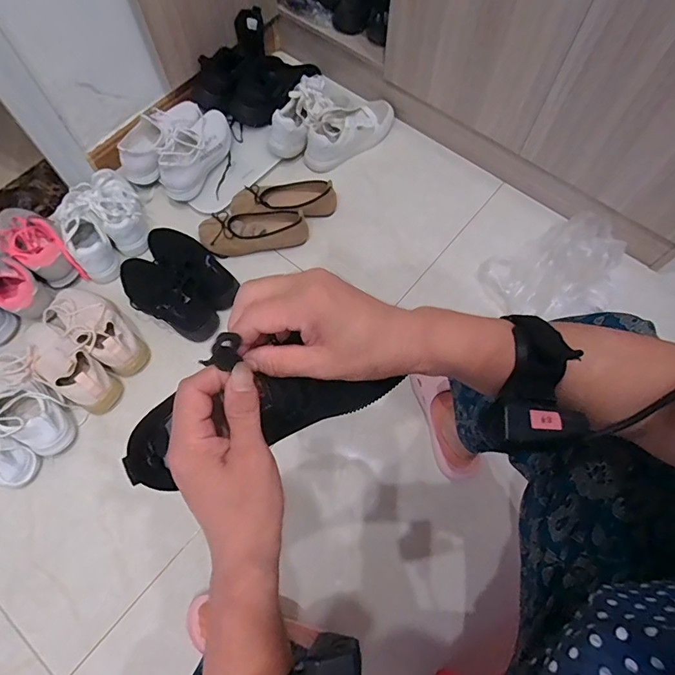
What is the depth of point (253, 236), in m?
0.954
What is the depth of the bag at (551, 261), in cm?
93.3
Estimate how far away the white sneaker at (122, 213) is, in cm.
100.3
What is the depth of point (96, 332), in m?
0.848
